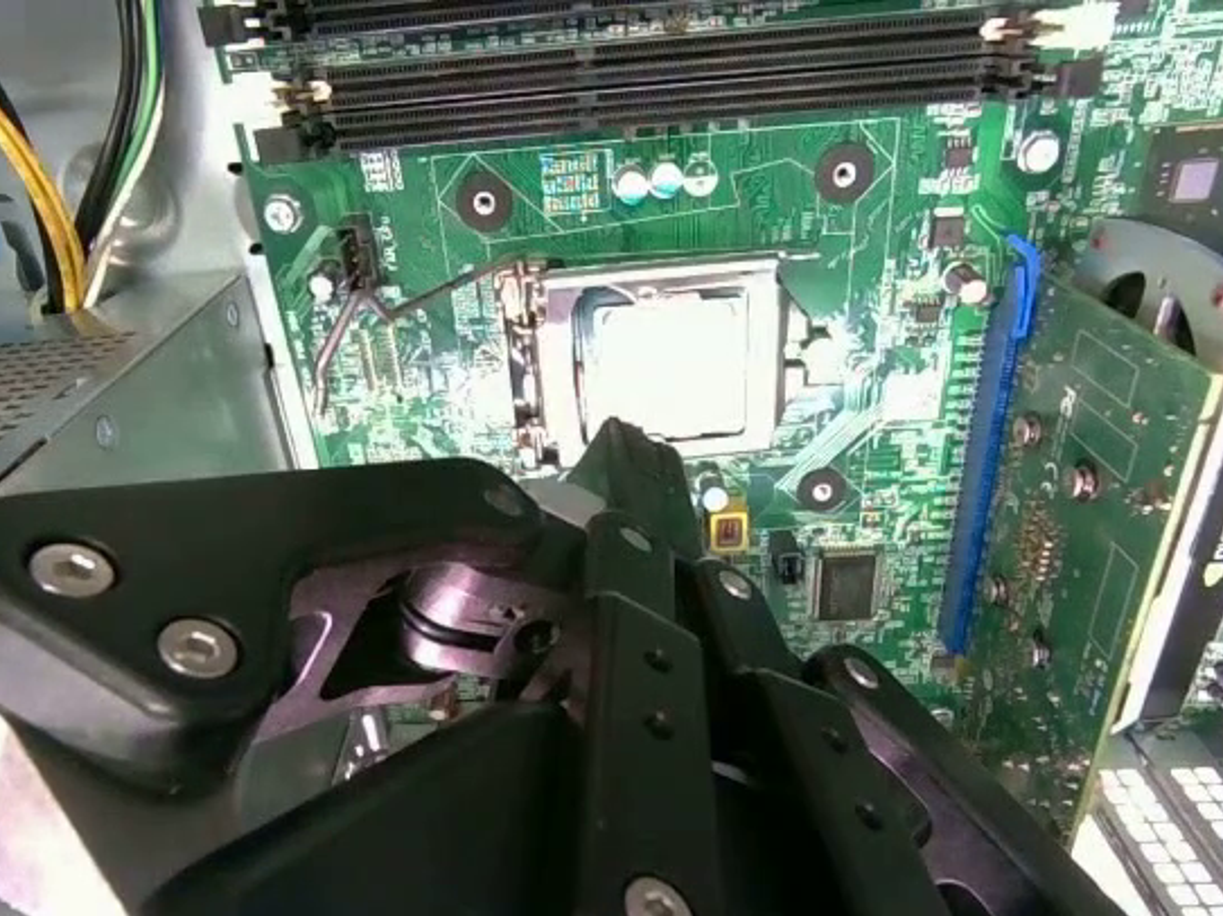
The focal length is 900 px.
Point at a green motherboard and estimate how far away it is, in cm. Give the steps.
Location: (878, 204)
Endpoints: (308, 408), (1203, 408)
Size in pixels = 1203 - 308 = 895 px
True size ≈ 17.9 cm
Depth = focal length * true size / size in pixels = 900 * 17.9 / 895 = 18.0 cm
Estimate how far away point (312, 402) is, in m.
0.215
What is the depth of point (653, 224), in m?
0.191
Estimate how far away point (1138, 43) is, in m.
0.170
